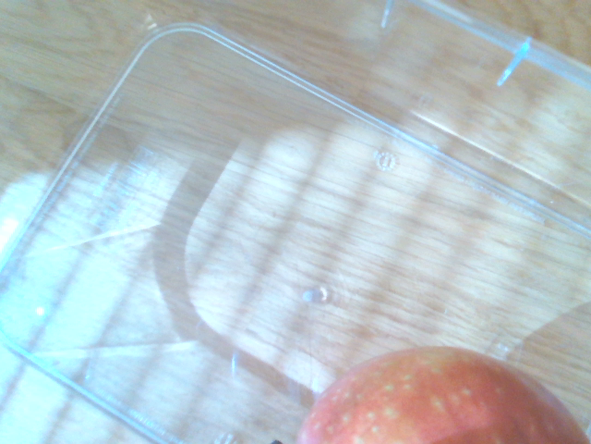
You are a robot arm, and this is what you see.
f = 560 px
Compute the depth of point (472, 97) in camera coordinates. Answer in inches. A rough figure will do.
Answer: about 9 inches
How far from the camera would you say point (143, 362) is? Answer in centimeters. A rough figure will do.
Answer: about 22 centimeters
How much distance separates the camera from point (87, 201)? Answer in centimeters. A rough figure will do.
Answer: about 23 centimeters
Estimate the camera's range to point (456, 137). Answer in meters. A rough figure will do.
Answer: about 0.22 meters
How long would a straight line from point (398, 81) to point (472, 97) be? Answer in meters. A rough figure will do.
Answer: about 0.03 meters
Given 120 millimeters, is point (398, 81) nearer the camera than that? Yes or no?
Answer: no
